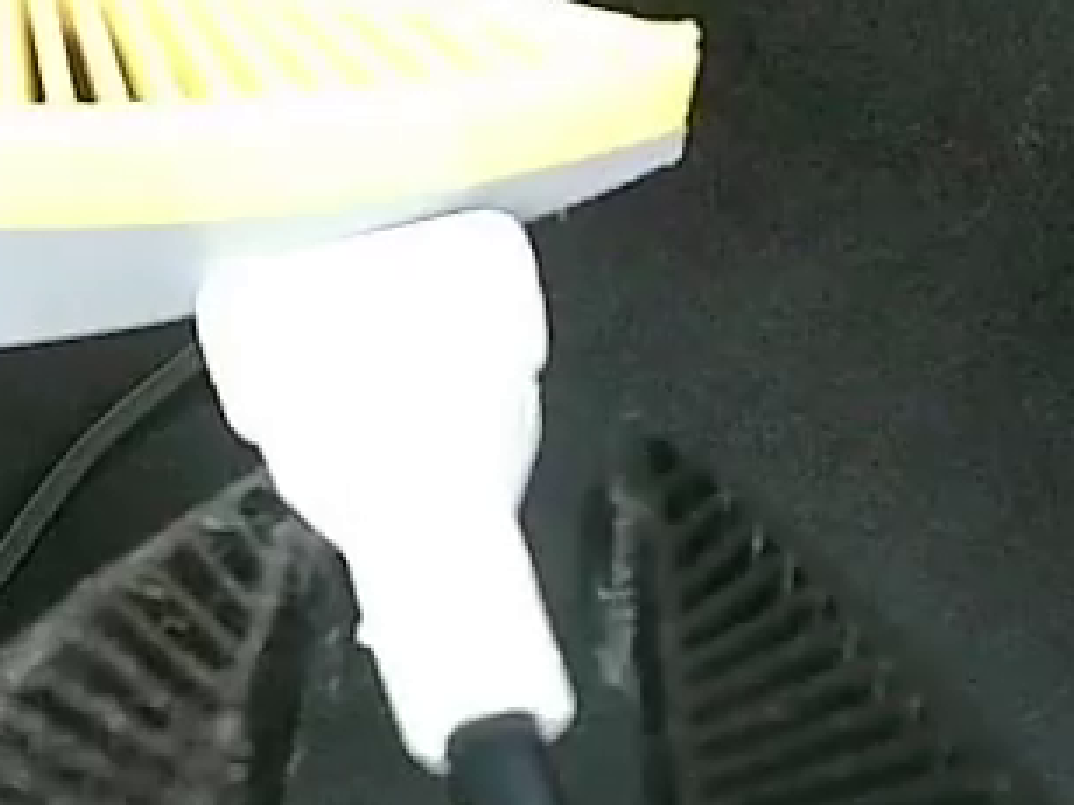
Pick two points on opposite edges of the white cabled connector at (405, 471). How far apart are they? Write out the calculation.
Actual size ≈ 3.5 cm
Edge pixels: (355, 240), (460, 726)
Apparent size = √((460 − 355)² + (726 − 240)²) = 497 px
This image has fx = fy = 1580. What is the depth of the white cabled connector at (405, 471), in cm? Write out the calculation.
Distance from the camera = focal length × actual size / apparent size = 1580 × 3.5 / 497 = 11.1 cm
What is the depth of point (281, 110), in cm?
10.7
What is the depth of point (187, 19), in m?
0.112
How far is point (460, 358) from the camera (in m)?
0.116
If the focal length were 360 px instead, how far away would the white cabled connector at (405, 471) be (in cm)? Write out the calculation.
Distance from the camera = focal length × actual size / apparent size = 360 × 3.5 / 497 = 2.5 cm
